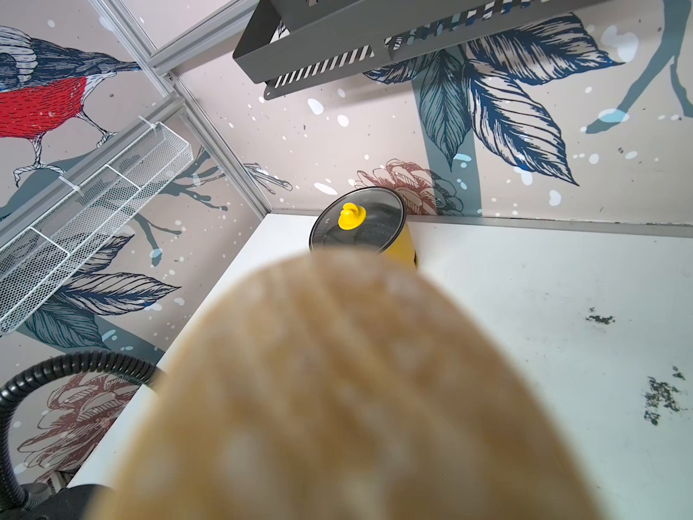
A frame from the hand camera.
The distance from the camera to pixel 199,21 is fifty-three centimetres.
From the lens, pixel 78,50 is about fifty-six centimetres away.
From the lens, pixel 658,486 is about twenty-eight centimetres away.
